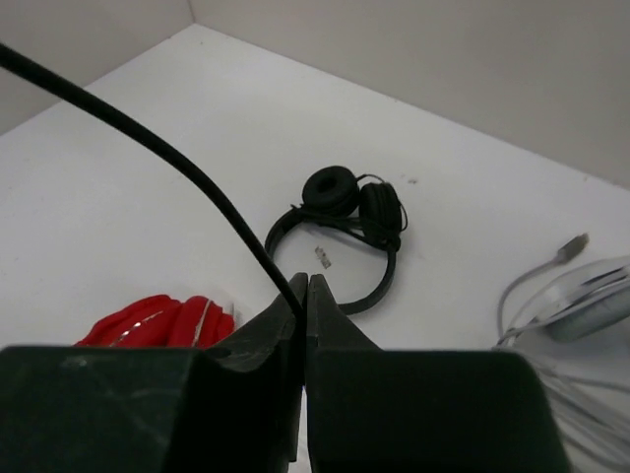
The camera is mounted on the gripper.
- sensor-to-spot at (439, 183) distance: 20.1 in.
- which nearer the spot at (219, 98) or the spot at (49, 172): The spot at (49, 172).
- distance camera to the spot at (551, 112): 19.1 in.
- lens-to-spot at (96, 328) distance: 13.2 in.
- front-most of the spot at (251, 339), the spot at (157, 246): The spot at (251, 339).
- the spot at (439, 183)–the spot at (219, 98) distance: 15.0 in.
